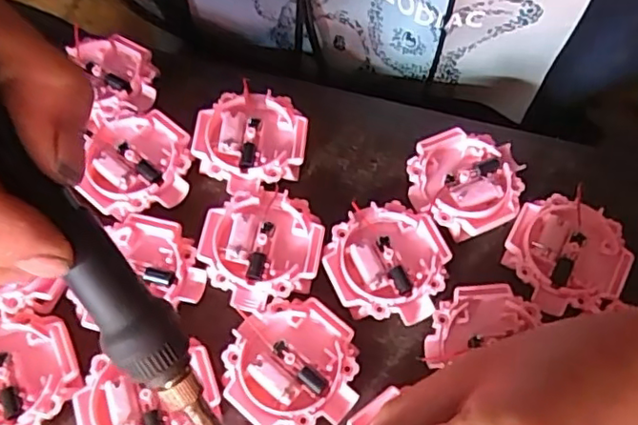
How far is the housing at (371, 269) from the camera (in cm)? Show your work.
Edges: (322, 257), (452, 257)
True size ≈ 5.8 cm
Size in pixels = 452 - 322 = 130 px
Focal length ≈ 600 px
Depth = focal length × true size / size in pixels = 600 × 5.8 / 130 = 26.8 cm
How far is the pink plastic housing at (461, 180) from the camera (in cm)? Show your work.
Edges: (408, 188), (524, 187)
True size ≈ 5.5 cm
Size in pixels = √((524 - 408)² + (188 - 187)²) = 116 px
Depth = focal length × true size / size in pixels = 600 × 5.5 / 116 = 28.4 cm
